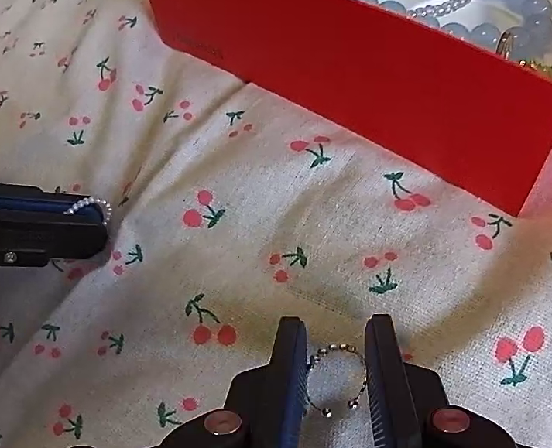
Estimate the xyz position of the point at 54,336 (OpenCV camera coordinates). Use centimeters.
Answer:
(-7.5, 3.7, 14.5)

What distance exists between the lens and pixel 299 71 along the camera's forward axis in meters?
0.161

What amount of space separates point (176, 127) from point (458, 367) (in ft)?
0.432

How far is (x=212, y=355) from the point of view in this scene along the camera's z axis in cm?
13.6

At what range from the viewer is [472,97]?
117 mm

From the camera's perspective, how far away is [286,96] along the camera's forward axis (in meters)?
0.176

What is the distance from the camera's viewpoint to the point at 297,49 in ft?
0.500

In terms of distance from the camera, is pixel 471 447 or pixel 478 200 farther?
pixel 478 200

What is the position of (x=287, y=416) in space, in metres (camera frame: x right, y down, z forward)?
(0.001, 0.034, 0.080)

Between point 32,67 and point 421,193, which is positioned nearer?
point 421,193

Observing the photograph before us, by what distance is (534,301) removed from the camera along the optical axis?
0.377 ft

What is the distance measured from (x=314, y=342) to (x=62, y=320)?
8.5cm

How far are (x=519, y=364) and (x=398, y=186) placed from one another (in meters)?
0.069

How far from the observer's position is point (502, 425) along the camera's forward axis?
0.106 meters

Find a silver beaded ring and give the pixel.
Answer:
(335, 380)

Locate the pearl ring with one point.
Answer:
(87,204)

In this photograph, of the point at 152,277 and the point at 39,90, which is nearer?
the point at 152,277

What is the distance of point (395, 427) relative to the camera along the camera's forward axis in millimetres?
75

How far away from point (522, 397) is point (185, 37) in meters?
0.187
